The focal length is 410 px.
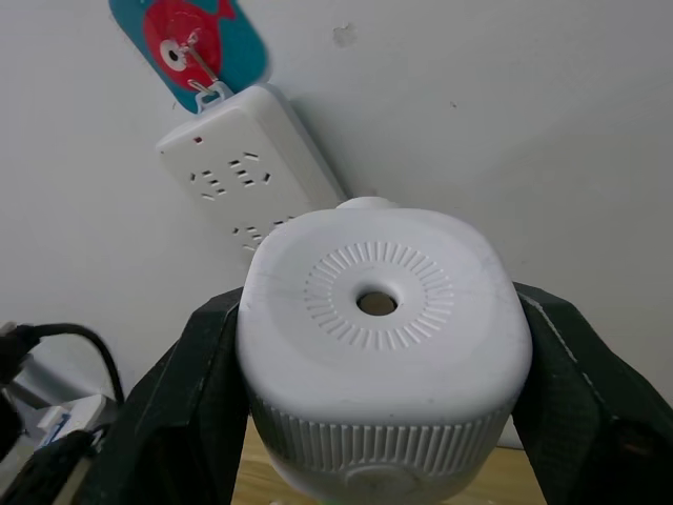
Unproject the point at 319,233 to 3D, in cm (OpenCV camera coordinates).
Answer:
(-0.4, -0.4, 9.5)

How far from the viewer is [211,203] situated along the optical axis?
273 millimetres

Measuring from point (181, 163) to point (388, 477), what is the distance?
9.18 inches

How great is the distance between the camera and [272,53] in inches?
9.17

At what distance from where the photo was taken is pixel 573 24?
0.576 ft

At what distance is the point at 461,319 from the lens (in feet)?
0.25

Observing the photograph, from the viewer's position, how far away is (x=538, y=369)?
0.07m

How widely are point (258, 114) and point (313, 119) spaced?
43mm

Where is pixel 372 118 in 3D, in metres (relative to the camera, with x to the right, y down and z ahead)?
(0.021, -0.076, 0.238)

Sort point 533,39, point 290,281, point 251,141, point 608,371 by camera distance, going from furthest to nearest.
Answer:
point 251,141 → point 533,39 → point 290,281 → point 608,371

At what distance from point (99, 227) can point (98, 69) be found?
183 mm

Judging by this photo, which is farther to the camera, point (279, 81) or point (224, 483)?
point (279, 81)

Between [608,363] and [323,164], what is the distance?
0.21m

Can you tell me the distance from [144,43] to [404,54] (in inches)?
6.28

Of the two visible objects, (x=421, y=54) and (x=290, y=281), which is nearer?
(x=290, y=281)

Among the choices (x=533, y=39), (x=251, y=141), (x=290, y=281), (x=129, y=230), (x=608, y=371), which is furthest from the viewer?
(x=129, y=230)

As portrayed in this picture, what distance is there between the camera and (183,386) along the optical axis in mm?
61

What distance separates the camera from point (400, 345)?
7.2 centimetres

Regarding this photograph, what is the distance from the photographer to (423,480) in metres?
0.07

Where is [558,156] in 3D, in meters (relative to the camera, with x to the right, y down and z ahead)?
(0.115, -0.048, 0.211)

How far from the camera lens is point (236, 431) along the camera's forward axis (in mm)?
74

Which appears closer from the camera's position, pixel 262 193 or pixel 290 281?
pixel 290 281
